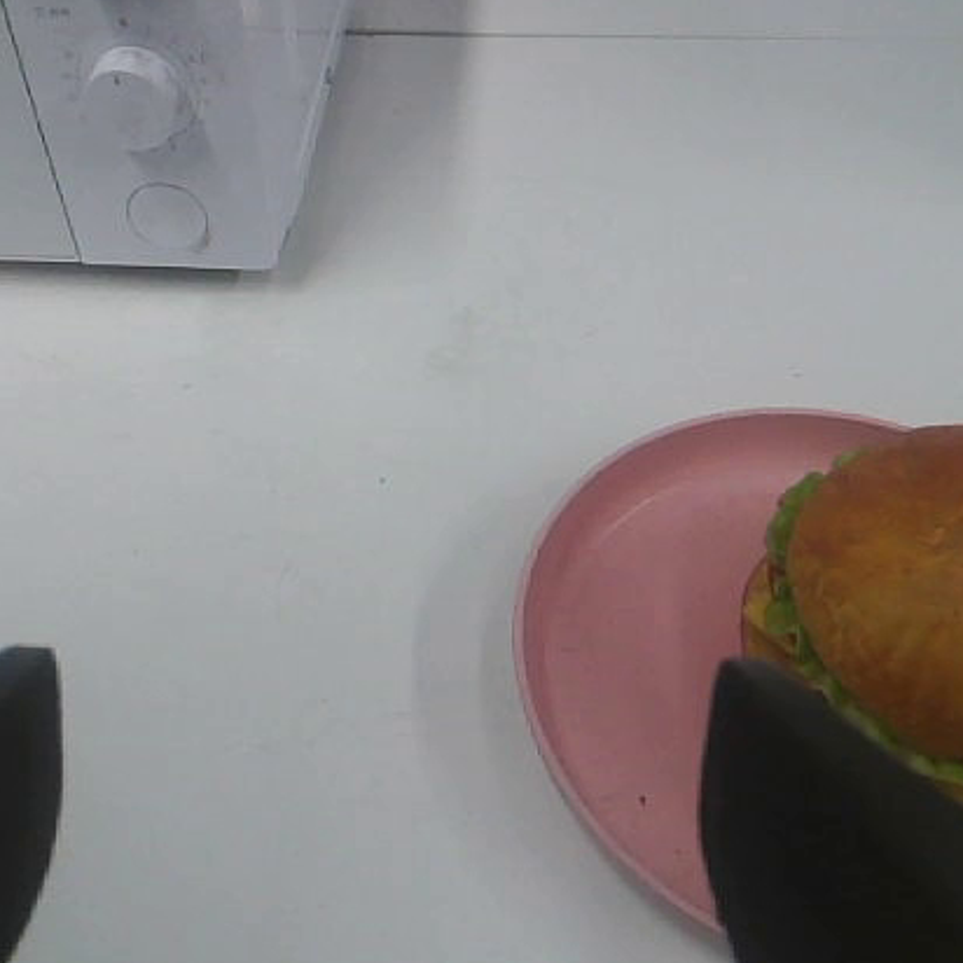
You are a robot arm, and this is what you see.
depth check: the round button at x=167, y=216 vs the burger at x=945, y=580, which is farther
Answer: The round button
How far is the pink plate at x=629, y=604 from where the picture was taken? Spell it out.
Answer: Sixteen inches
